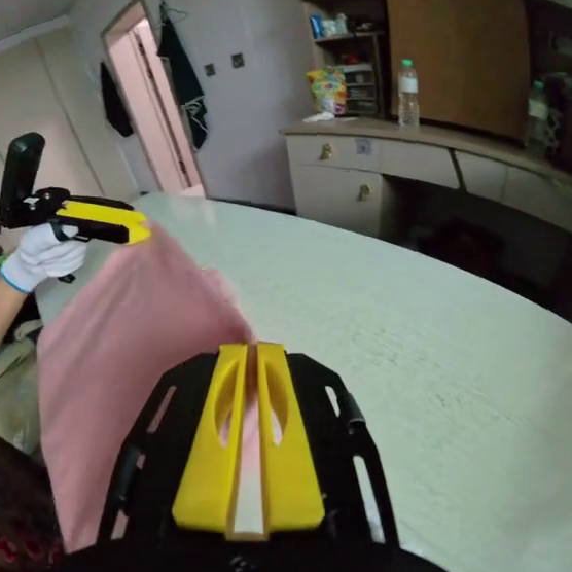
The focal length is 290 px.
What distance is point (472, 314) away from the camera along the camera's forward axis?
0.34 m

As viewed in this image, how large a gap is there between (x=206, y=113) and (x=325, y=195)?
1.46 m

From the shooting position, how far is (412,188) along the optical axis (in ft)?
4.71

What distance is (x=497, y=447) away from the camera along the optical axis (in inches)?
8.13

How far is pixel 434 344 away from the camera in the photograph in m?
0.31

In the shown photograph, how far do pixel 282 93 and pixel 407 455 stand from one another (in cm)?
202.4

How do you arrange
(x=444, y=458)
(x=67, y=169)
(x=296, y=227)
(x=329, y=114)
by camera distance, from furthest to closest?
(x=67, y=169) > (x=329, y=114) > (x=296, y=227) > (x=444, y=458)

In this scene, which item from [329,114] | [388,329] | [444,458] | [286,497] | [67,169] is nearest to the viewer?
[286,497]

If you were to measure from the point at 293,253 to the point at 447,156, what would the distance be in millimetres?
833

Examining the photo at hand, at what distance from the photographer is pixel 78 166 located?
9.080 feet

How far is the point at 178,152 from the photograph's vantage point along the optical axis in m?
3.00

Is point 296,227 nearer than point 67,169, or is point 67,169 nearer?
point 296,227

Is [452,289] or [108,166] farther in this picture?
[108,166]

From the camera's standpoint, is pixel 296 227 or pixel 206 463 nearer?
pixel 206 463

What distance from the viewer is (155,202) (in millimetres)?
841

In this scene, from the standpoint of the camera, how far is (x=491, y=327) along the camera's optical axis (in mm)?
315

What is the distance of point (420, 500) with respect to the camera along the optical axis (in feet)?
0.61

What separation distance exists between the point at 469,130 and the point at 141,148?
3.10 metres

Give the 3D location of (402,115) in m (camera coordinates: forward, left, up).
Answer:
(1.042, -0.472, 0.696)

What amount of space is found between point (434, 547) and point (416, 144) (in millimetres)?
1151

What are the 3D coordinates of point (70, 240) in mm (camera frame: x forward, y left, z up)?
(281, 246, 65)

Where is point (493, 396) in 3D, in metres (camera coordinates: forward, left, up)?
(0.247, -0.222, -0.102)

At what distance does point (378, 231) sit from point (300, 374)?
131.7 cm
